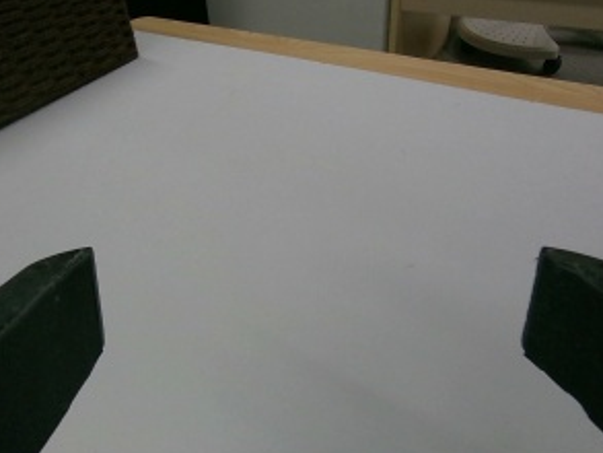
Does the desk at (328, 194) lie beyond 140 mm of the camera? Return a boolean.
True
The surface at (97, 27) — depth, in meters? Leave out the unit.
0.46
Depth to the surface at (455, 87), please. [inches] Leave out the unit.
17
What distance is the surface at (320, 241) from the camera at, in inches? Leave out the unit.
11
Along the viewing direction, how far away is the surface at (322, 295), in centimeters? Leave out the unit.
25
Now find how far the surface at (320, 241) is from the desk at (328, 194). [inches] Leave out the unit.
2
